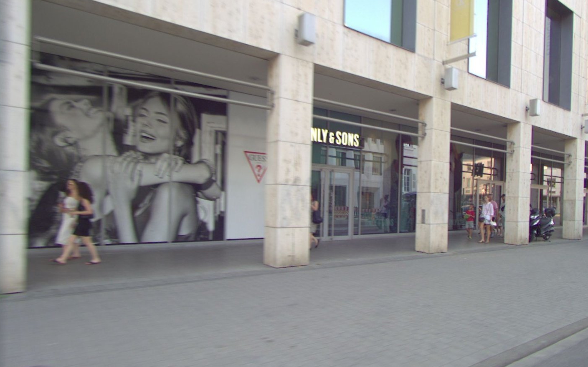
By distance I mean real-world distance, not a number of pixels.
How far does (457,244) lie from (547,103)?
6.73 meters

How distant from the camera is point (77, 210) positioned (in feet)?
27.5

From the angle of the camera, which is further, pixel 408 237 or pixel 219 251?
pixel 408 237

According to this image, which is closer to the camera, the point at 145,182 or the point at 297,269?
the point at 297,269

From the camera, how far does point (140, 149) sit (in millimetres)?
10217

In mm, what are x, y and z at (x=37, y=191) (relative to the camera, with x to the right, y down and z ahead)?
(-5338, 174, 9082)

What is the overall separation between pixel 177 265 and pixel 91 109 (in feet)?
13.3

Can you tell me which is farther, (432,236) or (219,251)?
(432,236)

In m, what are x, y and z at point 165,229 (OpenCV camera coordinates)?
(-3.18, 1.11, 10.51)

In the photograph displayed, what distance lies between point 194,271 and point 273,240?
66.6 inches

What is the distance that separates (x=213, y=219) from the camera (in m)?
11.2

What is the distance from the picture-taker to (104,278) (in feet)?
22.8

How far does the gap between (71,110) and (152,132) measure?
5.63 feet

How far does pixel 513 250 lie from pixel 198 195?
934 centimetres

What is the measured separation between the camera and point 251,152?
11.9 metres

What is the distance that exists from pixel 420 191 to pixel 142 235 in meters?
7.41

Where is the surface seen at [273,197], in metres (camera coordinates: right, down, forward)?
(-0.41, 0.28, 8.66)

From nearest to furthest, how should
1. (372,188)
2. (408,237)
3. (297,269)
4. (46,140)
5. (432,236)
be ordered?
1. (297,269)
2. (46,140)
3. (432,236)
4. (408,237)
5. (372,188)

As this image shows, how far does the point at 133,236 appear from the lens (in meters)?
10.1

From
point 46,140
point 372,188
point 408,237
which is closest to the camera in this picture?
point 46,140

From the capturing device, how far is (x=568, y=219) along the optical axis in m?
17.1

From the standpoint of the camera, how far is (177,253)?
9619 millimetres

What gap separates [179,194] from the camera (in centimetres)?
1071
